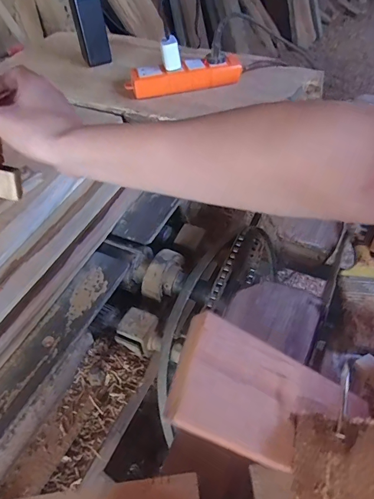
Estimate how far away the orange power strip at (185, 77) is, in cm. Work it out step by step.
Opposite edges: (124, 86), (242, 66)
Real size: about 21.8 cm
Size in the image = sqrt((242 - 124)^2 + (86 - 66)^2) = 120 px
Focal length: about 370 px
Depth = focal length * real size / size in the image = 370 * 21.8 / 120 = 67.2 cm
